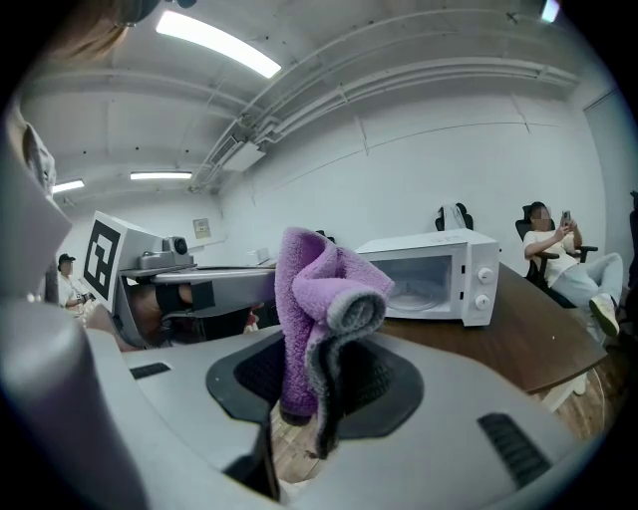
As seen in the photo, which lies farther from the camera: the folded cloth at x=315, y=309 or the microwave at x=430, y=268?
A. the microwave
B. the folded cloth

A

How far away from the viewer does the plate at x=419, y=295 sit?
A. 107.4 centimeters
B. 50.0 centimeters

B

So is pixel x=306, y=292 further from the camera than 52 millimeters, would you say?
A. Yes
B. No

A

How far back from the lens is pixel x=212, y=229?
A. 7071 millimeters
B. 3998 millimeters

B

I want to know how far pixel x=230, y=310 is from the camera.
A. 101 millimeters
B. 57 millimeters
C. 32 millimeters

A

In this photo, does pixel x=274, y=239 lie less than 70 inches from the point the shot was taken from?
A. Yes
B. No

B

